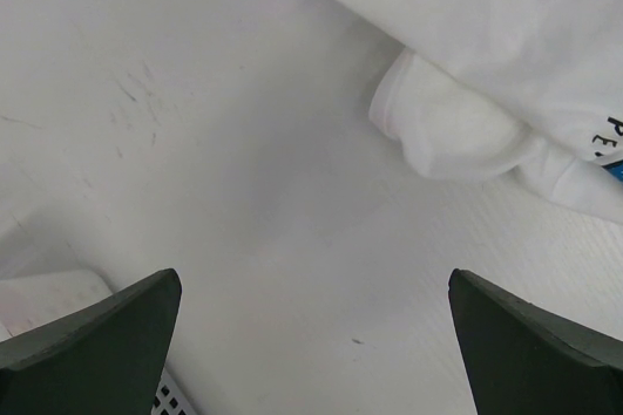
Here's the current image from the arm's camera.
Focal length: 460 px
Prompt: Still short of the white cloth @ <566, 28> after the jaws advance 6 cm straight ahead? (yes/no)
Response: yes

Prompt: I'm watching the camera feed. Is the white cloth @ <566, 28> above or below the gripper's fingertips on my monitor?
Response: above

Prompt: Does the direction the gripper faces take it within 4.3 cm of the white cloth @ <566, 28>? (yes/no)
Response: no

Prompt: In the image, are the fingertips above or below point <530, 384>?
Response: above

